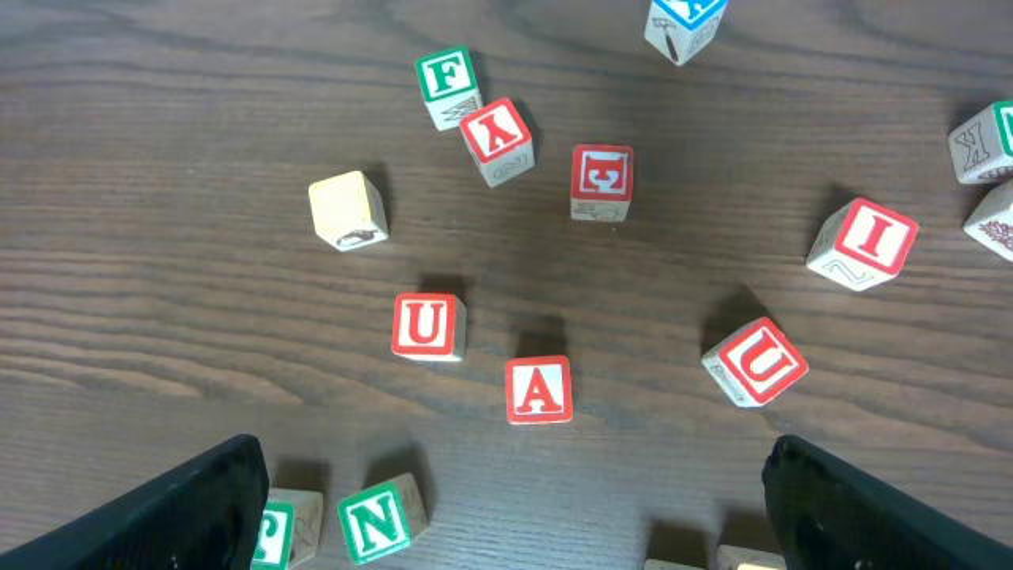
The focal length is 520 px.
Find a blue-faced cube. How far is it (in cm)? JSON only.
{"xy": [676, 26], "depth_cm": 27.8}
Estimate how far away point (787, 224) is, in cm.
27.5
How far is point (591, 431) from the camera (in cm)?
26.1
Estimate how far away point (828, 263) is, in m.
0.25
